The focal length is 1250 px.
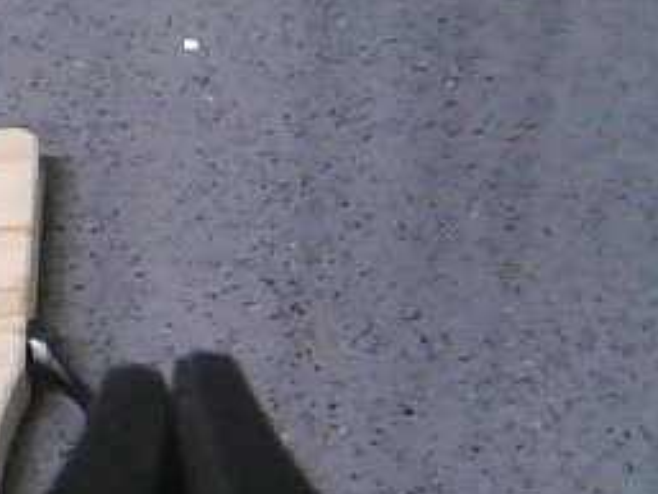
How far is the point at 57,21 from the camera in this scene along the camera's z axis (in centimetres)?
48.1

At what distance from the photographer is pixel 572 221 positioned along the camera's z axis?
41.2 cm

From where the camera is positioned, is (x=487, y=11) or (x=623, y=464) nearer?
(x=623, y=464)

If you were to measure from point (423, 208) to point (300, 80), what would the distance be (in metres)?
0.08

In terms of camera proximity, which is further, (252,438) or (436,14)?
(436,14)

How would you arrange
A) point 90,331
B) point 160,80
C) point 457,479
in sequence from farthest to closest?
1. point 160,80
2. point 90,331
3. point 457,479

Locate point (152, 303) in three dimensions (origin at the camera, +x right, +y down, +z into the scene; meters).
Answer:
(-0.054, 0.017, 0.382)

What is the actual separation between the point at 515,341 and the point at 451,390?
26 mm

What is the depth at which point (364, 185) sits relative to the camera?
42.1 centimetres

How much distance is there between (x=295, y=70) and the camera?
0.46 meters

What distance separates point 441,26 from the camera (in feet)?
1.58

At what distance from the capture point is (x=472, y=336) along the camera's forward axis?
0.38m

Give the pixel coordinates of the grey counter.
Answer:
[503, 39]

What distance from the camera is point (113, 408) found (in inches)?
4.03

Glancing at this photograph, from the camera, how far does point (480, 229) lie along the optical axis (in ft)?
1.34

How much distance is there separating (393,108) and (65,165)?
11.8 cm

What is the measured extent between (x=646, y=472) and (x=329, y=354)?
89 mm

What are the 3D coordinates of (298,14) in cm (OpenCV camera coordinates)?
(-1.2, -9.1, 48.8)
